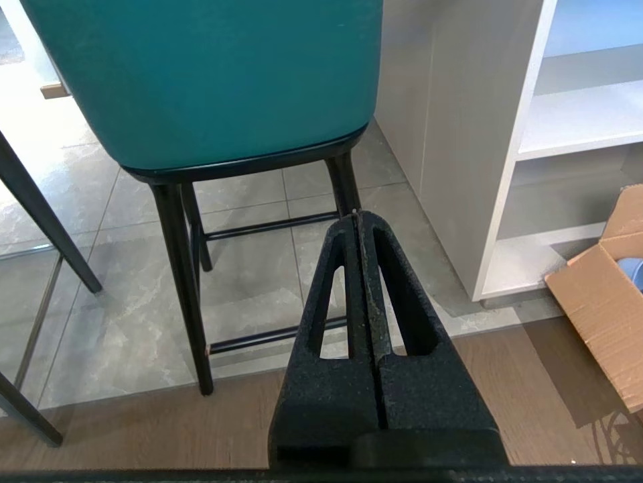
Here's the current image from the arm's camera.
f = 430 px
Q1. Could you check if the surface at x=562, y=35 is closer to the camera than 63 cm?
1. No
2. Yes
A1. 1

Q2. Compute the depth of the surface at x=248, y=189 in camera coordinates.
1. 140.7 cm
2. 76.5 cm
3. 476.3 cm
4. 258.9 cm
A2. 1

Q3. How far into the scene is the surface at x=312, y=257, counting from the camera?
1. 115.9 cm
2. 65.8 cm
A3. 1

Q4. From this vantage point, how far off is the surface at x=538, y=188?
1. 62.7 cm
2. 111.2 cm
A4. 2

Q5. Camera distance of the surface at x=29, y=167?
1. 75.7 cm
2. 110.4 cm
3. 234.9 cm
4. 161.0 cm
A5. 4

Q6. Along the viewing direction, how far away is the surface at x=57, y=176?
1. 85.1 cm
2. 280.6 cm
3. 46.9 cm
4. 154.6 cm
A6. 4

